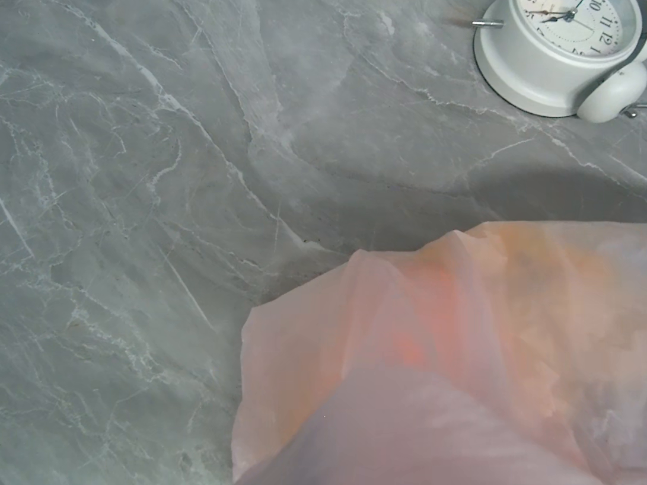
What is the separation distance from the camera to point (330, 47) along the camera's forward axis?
0.328 metres

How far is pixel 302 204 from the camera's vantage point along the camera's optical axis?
28.6 cm

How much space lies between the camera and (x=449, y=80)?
0.325 metres

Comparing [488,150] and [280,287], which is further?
[488,150]

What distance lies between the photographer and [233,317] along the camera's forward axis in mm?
261

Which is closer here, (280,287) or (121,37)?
(280,287)

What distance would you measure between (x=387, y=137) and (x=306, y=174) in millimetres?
70

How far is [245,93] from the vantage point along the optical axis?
31.0 cm

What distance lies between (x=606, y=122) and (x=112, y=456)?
421mm

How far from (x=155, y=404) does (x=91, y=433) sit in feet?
0.120

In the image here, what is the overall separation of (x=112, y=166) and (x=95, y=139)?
0.084ft

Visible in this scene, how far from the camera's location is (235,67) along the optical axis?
31.6 cm

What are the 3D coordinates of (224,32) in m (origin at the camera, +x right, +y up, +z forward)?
(-0.082, 0.164, 0.326)

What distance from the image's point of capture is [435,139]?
1.010 feet

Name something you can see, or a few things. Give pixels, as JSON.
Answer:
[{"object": "bag film", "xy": [527, 350]}]

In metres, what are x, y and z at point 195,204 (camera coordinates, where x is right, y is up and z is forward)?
(-0.089, 0.025, 0.281)

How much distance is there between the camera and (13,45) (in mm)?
310

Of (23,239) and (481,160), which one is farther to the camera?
(481,160)
